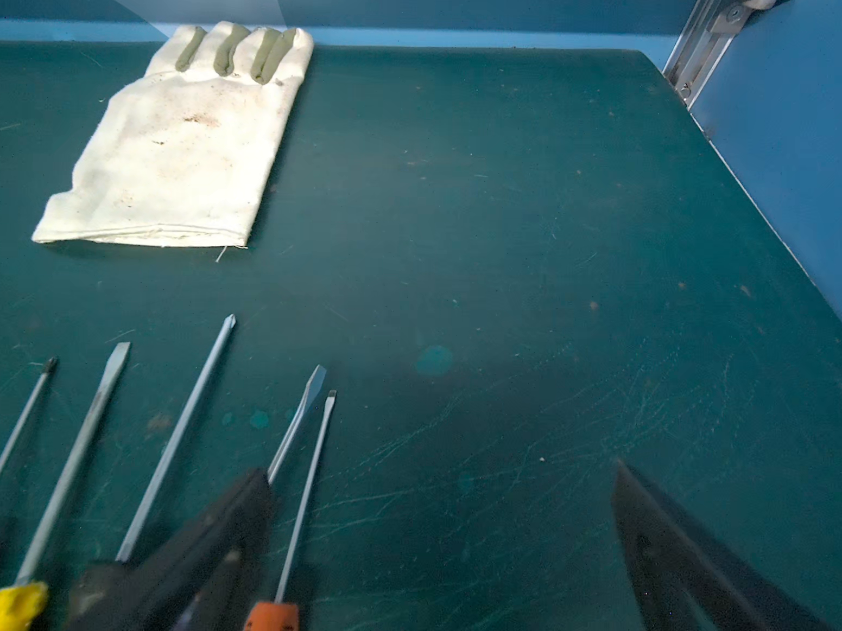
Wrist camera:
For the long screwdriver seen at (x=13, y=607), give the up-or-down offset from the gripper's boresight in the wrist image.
Around 55 millimeters down, I think.

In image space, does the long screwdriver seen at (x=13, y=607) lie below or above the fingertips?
The long screwdriver seen at (x=13, y=607) appears below the fingertips in the image.

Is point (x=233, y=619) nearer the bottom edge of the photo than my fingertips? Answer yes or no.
Yes.

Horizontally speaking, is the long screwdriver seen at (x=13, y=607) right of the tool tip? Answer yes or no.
No

